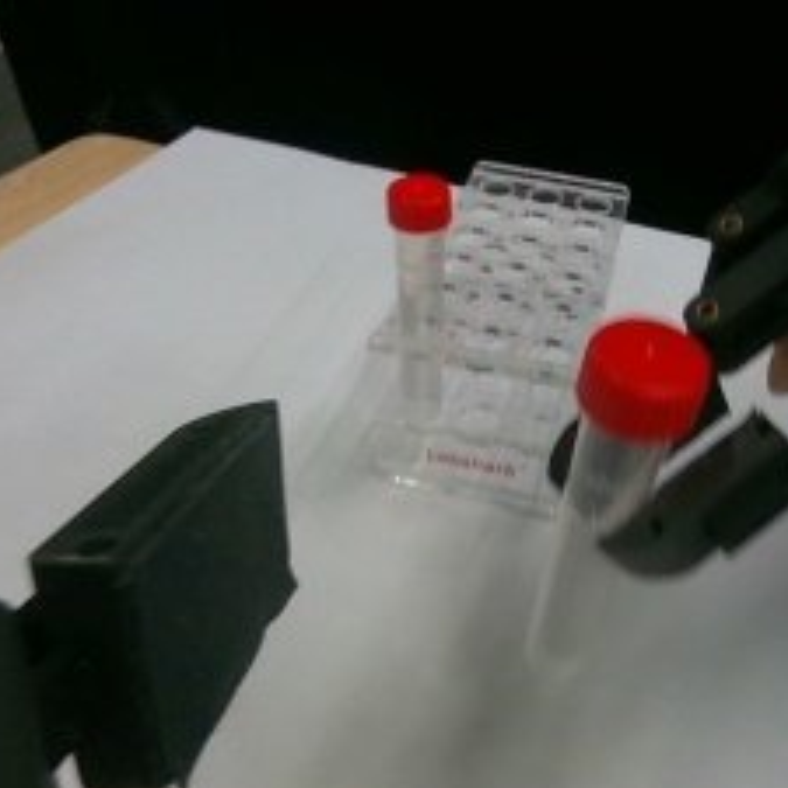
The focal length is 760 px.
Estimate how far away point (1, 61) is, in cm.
216.3
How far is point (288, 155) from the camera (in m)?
0.534
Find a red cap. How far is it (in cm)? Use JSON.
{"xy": [646, 369], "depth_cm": 12.4}
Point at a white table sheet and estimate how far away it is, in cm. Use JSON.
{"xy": [190, 299], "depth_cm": 40.4}
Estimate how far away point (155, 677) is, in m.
0.075
